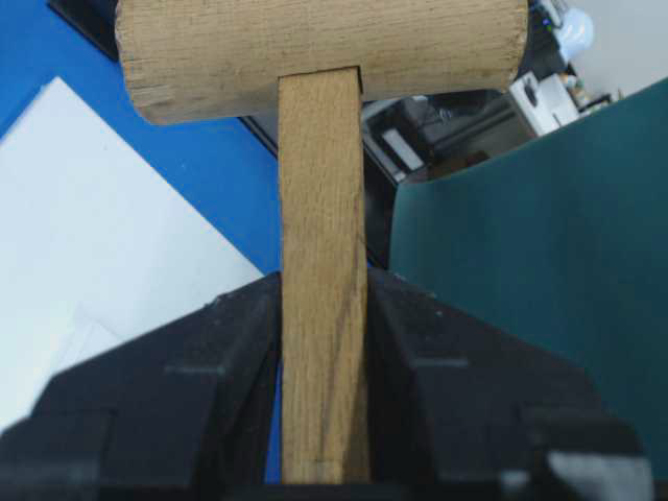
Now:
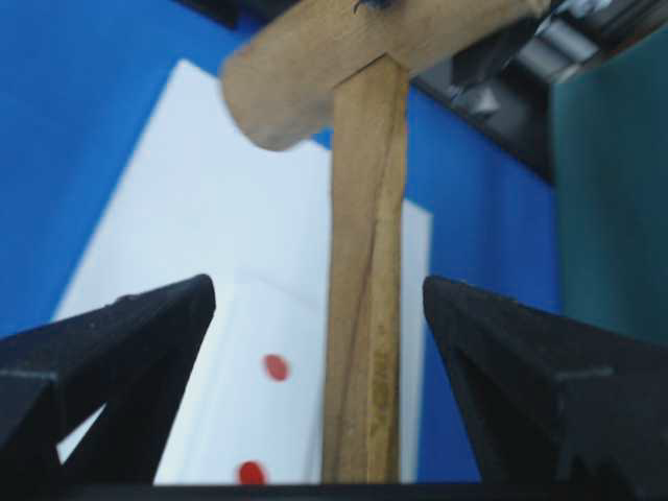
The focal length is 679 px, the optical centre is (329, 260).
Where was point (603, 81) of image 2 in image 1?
[443, 191]
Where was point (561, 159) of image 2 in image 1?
[398, 253]
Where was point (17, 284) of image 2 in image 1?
out of view
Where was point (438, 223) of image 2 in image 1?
hidden
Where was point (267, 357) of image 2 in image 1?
hidden
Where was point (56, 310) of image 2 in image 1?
out of view
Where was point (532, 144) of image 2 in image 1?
[373, 235]
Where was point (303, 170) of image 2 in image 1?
[163, 216]
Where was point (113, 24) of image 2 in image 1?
out of view
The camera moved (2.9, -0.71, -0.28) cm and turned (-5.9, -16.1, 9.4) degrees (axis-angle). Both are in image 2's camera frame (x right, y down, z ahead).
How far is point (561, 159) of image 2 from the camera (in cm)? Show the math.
In image 1: (398, 253)
Lens distortion: small
Corrected for the turn = (398, 253) rotated by (5.9, 16.1, -9.4) degrees = (594, 151)
Disparity in x = 594 - 561 = 33 px
Pixels from centre = 594 - 329 = 265 px
Depth = (focal length * move right - pixels from centre * move ahead) / disparity = (679 * 2.9 - 265 * (-0.28)) / 33 = (1969.1 - (-74.2)) / 33 = 2043.3 / 33 = 61.9 cm
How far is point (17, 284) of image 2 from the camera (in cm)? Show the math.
In image 1: out of view, so can't triangulate
Depth ~ 32.2 cm
